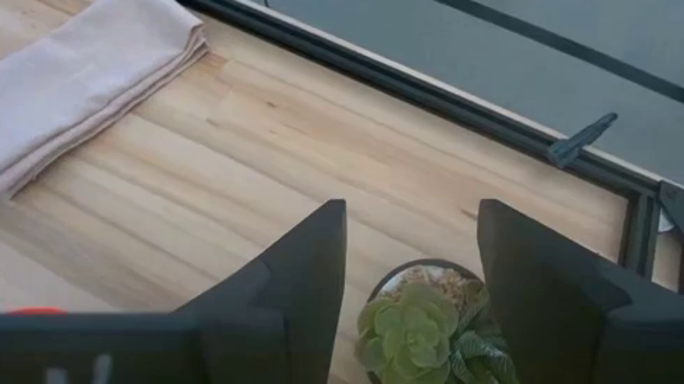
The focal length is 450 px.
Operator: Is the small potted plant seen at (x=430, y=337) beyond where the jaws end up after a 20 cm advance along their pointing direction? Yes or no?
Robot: no
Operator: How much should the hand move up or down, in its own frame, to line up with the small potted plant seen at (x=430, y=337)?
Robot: 160 mm down
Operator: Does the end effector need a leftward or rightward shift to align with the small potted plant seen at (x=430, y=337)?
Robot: right
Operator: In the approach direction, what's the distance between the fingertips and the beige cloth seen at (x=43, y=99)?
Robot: 289 mm
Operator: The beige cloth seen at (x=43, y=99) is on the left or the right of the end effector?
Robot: left
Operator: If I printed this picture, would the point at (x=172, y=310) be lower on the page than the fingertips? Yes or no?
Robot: yes
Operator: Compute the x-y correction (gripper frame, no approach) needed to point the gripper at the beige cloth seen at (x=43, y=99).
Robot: 309 mm left and 54 mm down
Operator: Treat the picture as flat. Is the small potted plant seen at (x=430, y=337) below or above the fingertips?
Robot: below
